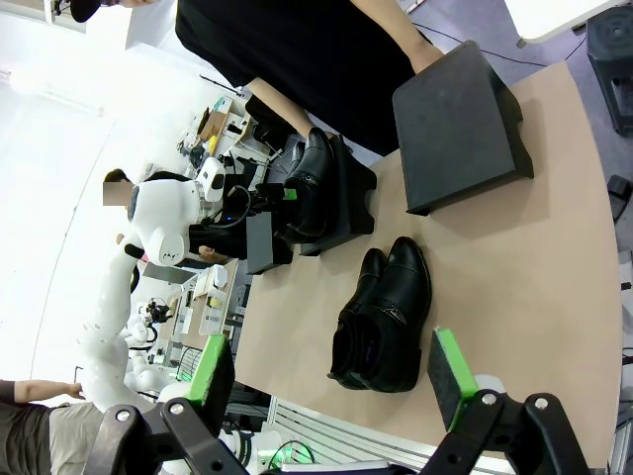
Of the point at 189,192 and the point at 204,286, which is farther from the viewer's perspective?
the point at 204,286

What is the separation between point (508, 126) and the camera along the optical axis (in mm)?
450

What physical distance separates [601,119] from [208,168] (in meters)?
1.409

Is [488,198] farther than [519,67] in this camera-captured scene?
No

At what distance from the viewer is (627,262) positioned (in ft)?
2.806

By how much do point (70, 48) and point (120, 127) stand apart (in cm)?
152.0

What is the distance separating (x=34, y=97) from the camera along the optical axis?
11.676 ft

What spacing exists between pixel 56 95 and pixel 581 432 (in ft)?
18.299

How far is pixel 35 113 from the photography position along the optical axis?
140.80 inches

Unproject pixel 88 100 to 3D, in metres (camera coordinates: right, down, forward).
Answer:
(-3.128, -1.971, 3.933)

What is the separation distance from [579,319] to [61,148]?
534.4 cm

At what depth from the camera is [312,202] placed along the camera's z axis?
29.97 inches

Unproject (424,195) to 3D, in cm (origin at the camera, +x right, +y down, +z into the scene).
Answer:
(17.6, -8.1, 56.9)

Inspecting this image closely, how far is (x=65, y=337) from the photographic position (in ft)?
12.117

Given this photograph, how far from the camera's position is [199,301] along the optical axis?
93.23 inches

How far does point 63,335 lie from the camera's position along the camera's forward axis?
3679 millimetres

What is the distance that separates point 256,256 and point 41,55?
443.7 cm

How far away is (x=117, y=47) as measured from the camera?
3302mm

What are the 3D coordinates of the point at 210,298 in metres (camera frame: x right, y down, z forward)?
(-0.626, 0.313, 2.020)

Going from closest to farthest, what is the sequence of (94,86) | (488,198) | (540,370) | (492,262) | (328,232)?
(540,370)
(492,262)
(488,198)
(328,232)
(94,86)

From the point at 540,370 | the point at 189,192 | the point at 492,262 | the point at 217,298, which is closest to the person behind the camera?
the point at 540,370

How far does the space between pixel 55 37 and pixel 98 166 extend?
192.9 centimetres

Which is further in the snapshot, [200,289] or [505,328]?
[200,289]
